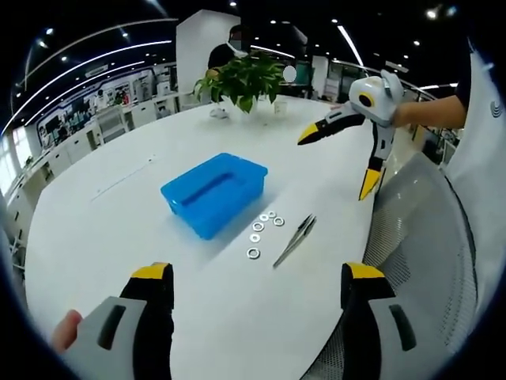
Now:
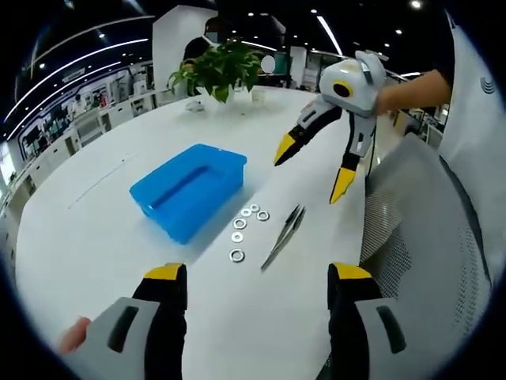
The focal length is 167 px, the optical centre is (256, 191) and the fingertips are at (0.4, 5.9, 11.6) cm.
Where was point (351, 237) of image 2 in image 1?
[355, 247]
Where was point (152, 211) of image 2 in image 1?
[181, 210]
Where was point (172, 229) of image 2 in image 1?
[199, 226]
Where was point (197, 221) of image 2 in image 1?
[221, 221]
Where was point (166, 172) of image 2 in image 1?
[195, 176]
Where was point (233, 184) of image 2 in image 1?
[254, 191]
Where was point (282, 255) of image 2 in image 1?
[293, 256]
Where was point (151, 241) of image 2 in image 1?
[177, 236]
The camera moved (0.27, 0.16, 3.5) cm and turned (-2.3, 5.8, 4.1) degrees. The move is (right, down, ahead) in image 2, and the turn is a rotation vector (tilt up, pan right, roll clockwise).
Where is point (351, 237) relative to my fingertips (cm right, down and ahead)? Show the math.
Match in image 1: (355, 247)
Lens distortion: too large to triangulate
Depth ≈ 21.7 cm
Right of the camera ≈ 14.4 cm
Down from the camera ≈ 6.9 cm
From the fingertips = (right, down, depth) − fingertips = (14.4, 6.9, 21.7) − (0.4, 5.9, 11.6) = (14.0, 1.0, 10.1) cm
Between the fingers? no
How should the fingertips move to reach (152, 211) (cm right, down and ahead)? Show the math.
Match in image 1: (181, 210)
Lens distortion: too large to triangulate
Depth ≈ 17.8 cm
Right of the camera ≈ -12.8 cm
Down from the camera ≈ 2.5 cm
From the fingertips = (right, down, depth) − fingertips = (-12.8, 2.5, 17.8) − (0.4, 5.9, 11.6) = (-13.2, -3.4, 6.2) cm
Between the fingers? no
